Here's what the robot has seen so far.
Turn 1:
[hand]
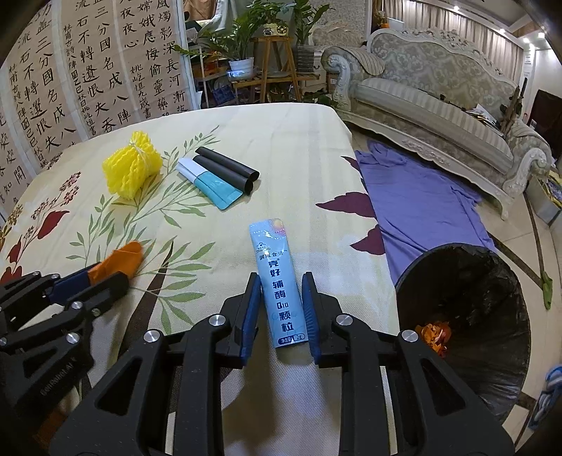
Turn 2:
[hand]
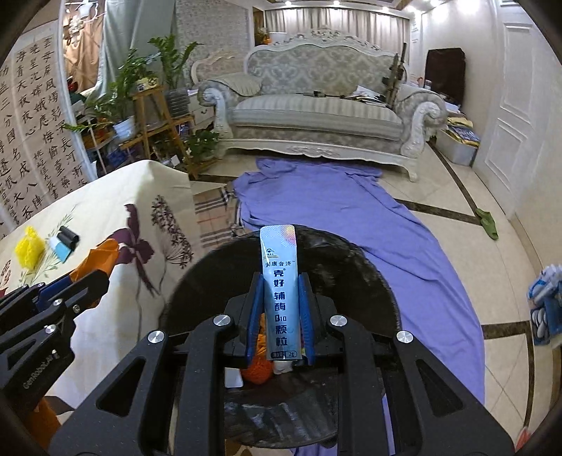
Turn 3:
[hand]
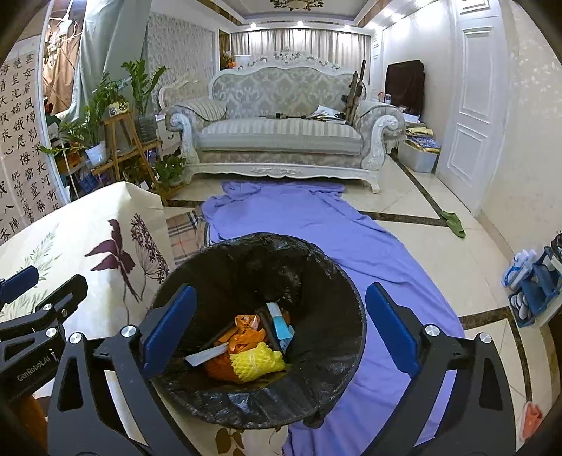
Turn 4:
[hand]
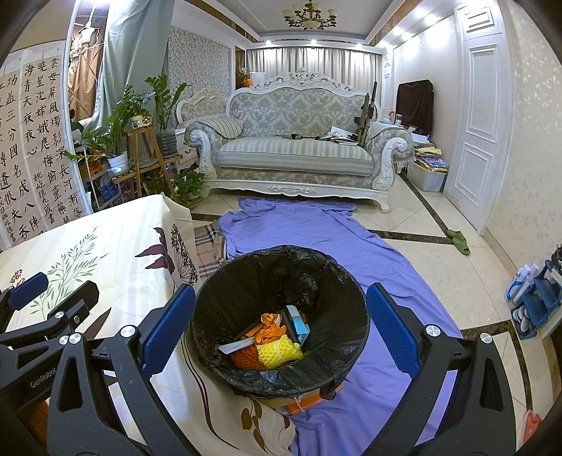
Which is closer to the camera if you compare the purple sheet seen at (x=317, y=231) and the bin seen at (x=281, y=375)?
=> the bin
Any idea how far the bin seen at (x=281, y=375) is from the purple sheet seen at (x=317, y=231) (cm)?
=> approximately 122.3 cm
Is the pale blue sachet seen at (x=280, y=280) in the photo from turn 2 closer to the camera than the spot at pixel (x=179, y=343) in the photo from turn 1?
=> nope
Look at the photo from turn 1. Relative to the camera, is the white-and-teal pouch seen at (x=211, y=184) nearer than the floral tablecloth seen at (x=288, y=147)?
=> yep
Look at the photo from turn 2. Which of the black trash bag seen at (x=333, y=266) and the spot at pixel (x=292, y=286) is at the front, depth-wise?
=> the spot at pixel (x=292, y=286)
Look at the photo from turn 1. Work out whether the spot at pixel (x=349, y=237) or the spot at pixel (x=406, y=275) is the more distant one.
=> the spot at pixel (x=406, y=275)
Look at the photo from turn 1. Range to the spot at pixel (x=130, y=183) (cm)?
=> approximately 16.8 cm
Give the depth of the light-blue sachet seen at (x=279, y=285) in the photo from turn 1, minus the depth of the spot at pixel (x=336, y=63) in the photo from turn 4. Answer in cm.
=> -418.2 cm
